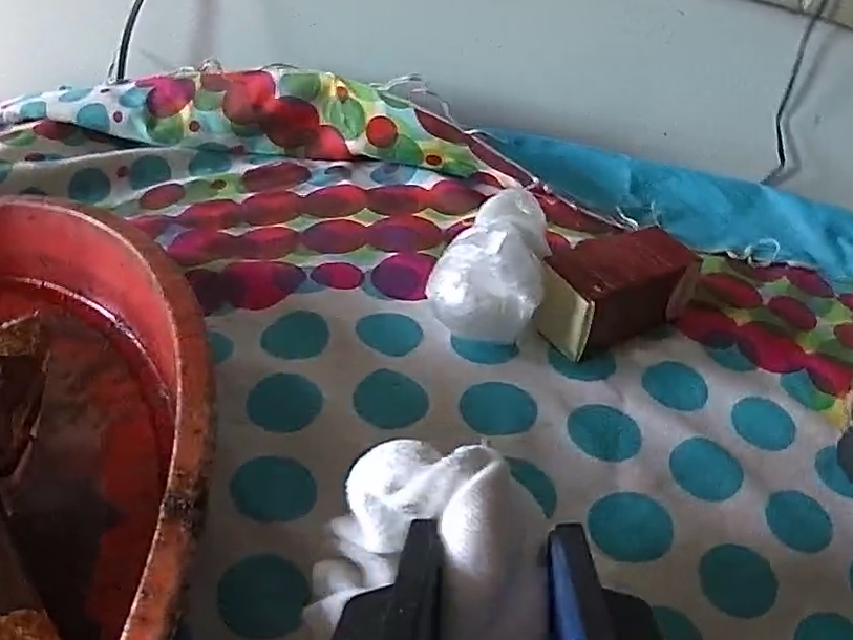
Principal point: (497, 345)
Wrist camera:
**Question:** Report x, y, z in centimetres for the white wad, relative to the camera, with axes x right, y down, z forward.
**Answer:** (0.0, -2.9, 19.9)

